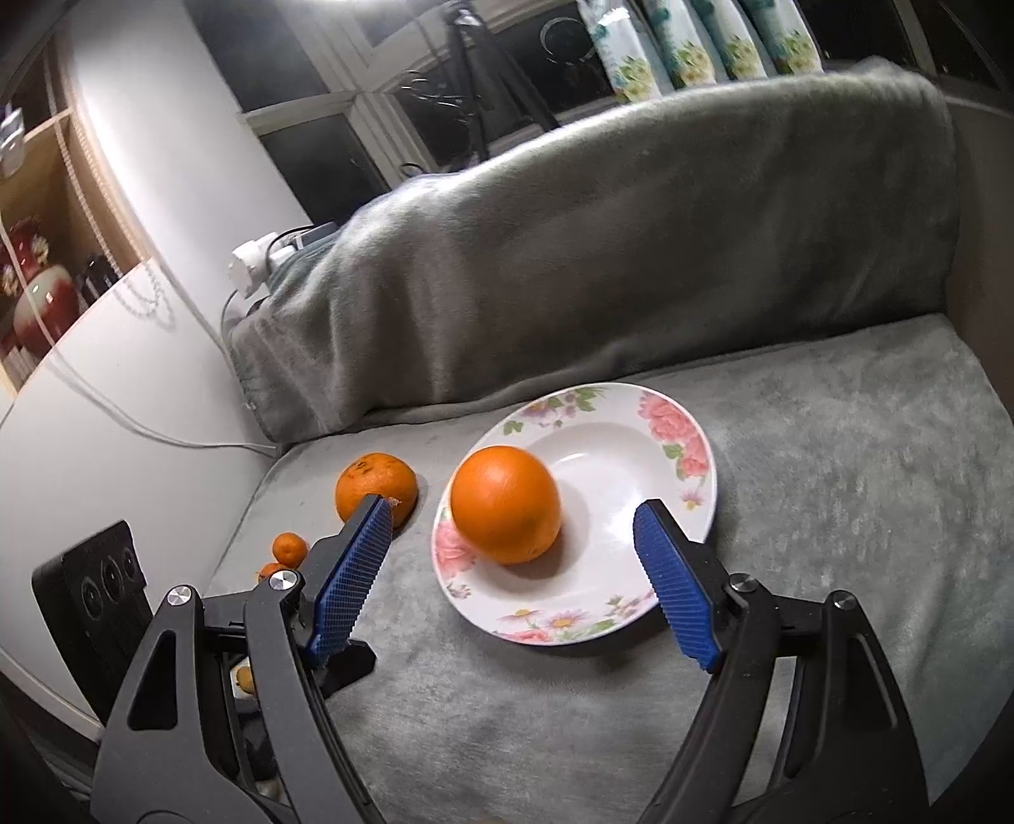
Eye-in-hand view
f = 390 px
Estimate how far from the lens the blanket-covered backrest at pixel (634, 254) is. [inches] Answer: 9.7 inches
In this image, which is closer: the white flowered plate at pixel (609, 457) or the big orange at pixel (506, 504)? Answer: The big orange
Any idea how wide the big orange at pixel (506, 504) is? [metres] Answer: 0.063 metres
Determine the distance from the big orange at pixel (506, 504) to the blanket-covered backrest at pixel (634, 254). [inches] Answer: 7.2 inches
